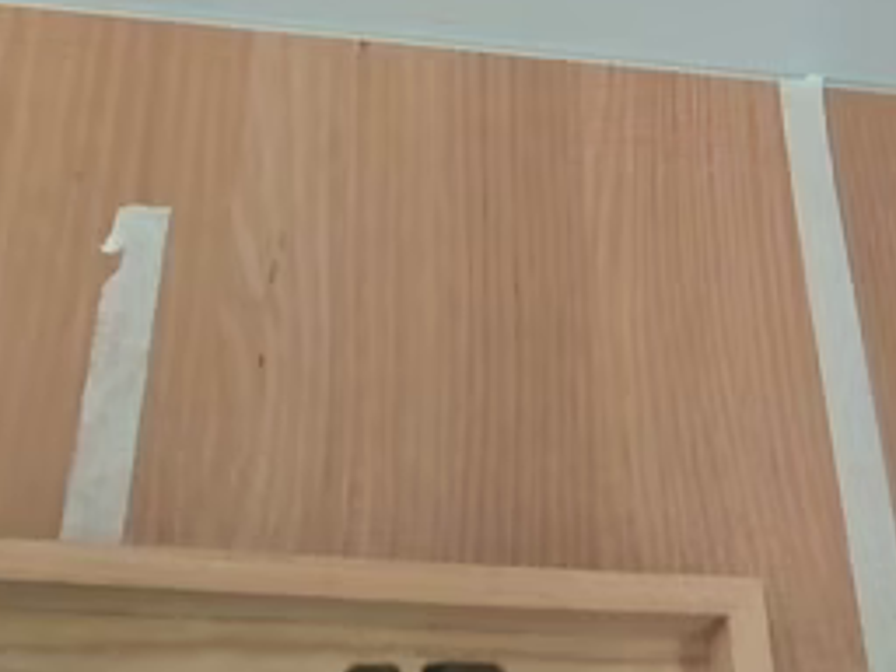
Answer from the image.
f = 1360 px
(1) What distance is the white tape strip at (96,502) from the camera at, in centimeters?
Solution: 27.3
